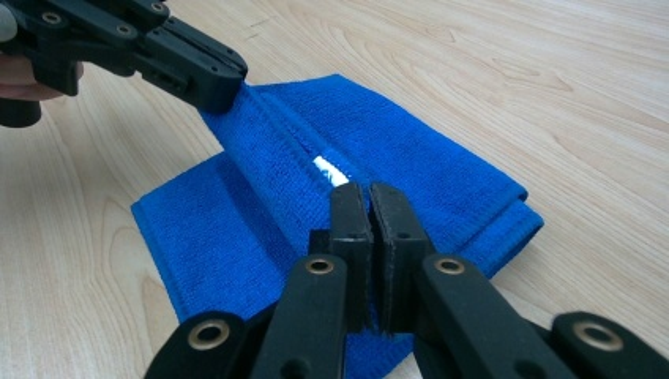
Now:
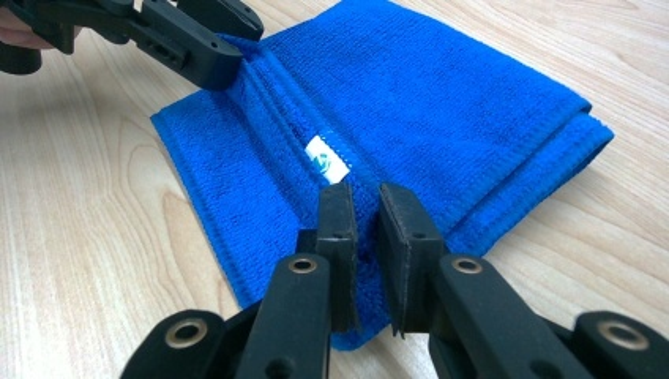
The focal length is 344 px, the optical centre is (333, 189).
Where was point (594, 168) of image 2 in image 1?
[529, 252]
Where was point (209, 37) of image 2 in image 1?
moved
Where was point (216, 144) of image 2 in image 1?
[192, 234]
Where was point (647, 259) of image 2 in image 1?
hidden
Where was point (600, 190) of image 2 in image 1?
[534, 275]
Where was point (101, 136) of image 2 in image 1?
[86, 217]
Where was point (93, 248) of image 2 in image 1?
[75, 337]
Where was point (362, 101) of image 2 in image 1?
hidden
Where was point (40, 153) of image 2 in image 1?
[26, 236]
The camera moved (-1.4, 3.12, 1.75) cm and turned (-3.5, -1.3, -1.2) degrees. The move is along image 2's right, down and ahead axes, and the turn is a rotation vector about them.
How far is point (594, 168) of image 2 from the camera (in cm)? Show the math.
Match in image 1: (529, 252)
Lens distortion: small
With the camera's turn undone = (529, 252) rotated by (3.5, 1.3, 1.2) degrees = (536, 235)
Shift in y = 235 - 168 = 67 px
Pixels from centre = 235 - 189 = 46 px
Depth = (focal length * move down - pixels from centre * move ahead) / shift = (344 * 3.12 - 46 * 1.75) / 67 = (1073.28 - 80.5) / 67 = 992.78 / 67 = 14.8 cm
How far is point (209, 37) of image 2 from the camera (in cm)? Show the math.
Match in image 1: it moved, so can't triangulate
Estimated depth ≈ 14.2 cm
